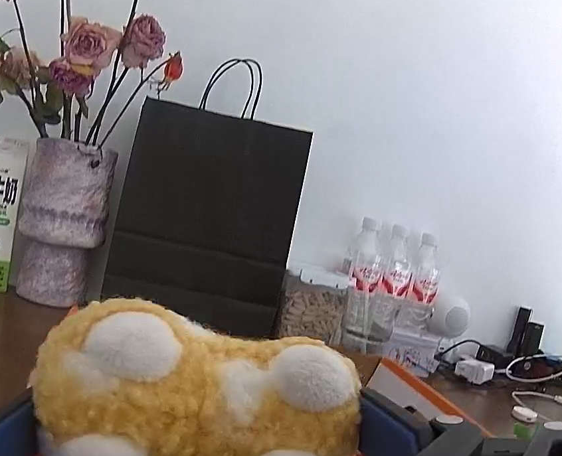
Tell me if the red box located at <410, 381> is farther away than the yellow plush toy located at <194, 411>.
yes
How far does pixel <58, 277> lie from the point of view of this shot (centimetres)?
Looks like 65.9 cm.
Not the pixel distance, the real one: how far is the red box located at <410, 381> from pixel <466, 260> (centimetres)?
Roughly 52.8 cm.
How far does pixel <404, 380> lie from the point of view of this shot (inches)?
I'd estimate 18.5 in.
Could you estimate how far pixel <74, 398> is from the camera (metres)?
Pixel <74, 398> sits about 0.103 m away.
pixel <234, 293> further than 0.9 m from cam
no
